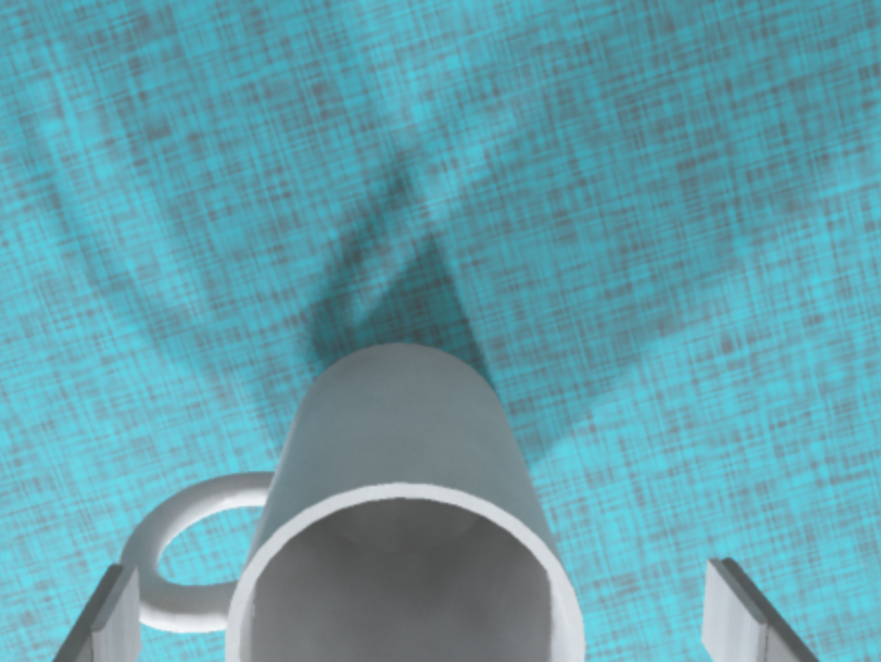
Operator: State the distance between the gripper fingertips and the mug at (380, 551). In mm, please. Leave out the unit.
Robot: 114
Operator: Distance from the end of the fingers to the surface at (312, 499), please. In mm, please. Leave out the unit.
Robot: 30
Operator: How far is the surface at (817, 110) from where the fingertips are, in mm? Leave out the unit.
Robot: 190
